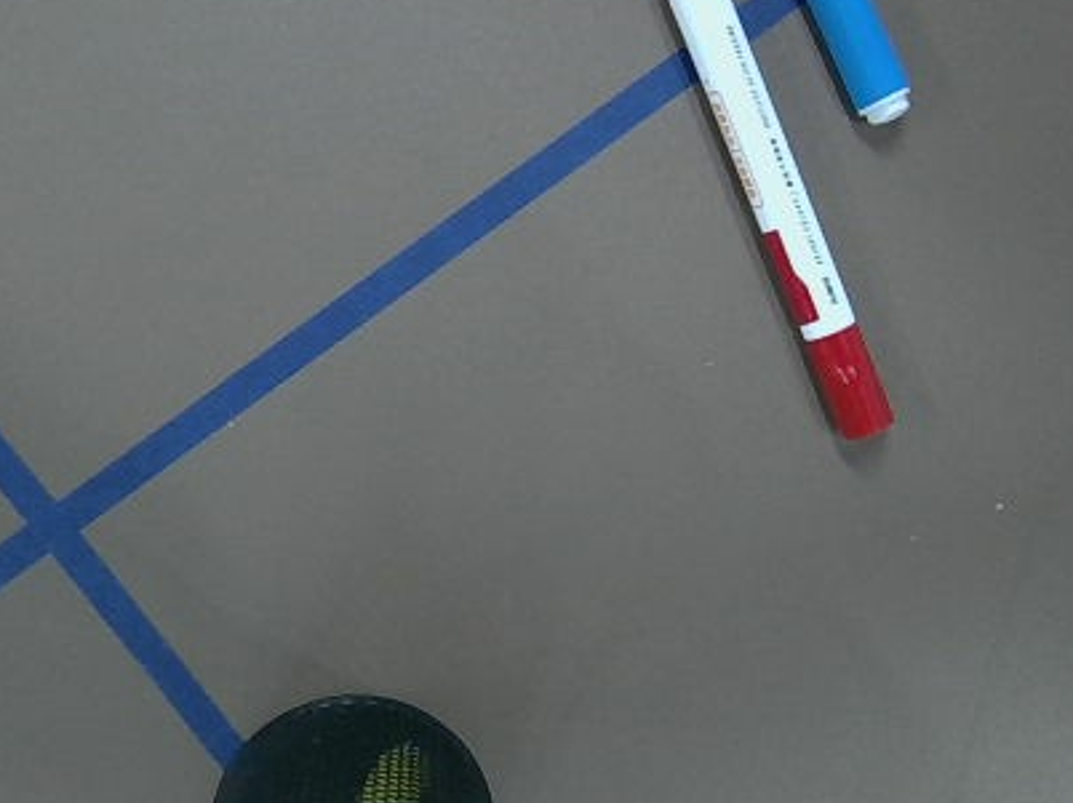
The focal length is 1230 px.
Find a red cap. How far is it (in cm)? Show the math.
Location: (844, 372)
Endpoints: (831, 338), (870, 437)
Span in the image = √((870 − 831)² + (437 − 338)²) = 106 px
Real span ≈ 3.0 cm
Depth = focal length × real span ÷ span in the image = 1230 × 3.0 ÷ 106 = 34.8 cm
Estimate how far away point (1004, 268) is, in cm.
35.6
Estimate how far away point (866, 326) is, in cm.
35.5
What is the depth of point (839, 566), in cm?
36.2
